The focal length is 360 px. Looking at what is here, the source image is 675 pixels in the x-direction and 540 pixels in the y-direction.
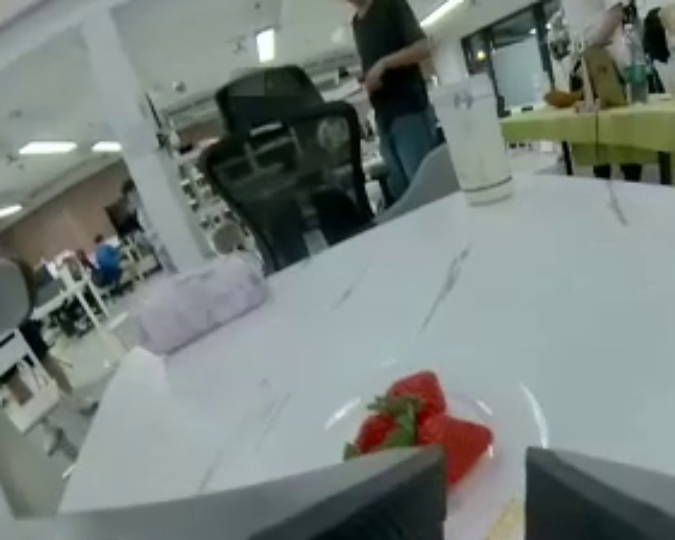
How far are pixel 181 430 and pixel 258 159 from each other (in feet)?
3.323

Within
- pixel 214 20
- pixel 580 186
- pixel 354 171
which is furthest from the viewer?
pixel 214 20

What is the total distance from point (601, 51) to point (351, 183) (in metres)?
1.143

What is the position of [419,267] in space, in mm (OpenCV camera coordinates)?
(90, -3, 406)

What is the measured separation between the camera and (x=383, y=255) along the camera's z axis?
1.597 feet

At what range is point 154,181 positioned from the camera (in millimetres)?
2810

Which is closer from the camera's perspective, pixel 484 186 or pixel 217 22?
pixel 484 186

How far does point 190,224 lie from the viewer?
2.972 metres

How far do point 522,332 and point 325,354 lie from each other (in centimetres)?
17.1

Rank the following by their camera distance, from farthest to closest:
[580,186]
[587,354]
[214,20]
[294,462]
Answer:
[214,20] > [580,186] > [294,462] > [587,354]

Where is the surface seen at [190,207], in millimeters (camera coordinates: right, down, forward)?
(-1161, -476, 2994)

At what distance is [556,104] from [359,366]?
2.018 metres

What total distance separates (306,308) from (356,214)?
915mm

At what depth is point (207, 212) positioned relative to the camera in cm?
335.8

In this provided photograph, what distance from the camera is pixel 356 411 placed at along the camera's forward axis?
0.791 feet

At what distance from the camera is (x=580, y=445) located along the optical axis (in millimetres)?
137

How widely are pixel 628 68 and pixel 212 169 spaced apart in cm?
160.8

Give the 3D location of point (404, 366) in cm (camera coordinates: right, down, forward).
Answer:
(4.6, 7.0, 26.1)

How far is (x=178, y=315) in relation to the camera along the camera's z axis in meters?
0.471

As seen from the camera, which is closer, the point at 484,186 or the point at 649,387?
the point at 649,387

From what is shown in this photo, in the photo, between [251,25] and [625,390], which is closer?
[625,390]

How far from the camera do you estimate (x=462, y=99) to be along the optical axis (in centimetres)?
45.6

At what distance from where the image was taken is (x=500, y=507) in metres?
0.135
